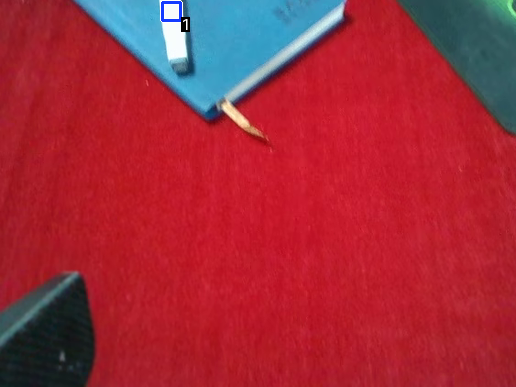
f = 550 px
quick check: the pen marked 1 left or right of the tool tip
The pen marked 1 lies to the gripper's left.

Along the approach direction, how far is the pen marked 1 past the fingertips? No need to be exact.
Ignoring sideways offset, the pen marked 1 is ahead of the fingertips along the gripper's pointing direction by 34 centimeters.

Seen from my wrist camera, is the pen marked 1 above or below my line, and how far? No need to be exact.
To line the gripper up with the pen marked 1 in its own frame, it must move 2 centimeters up.

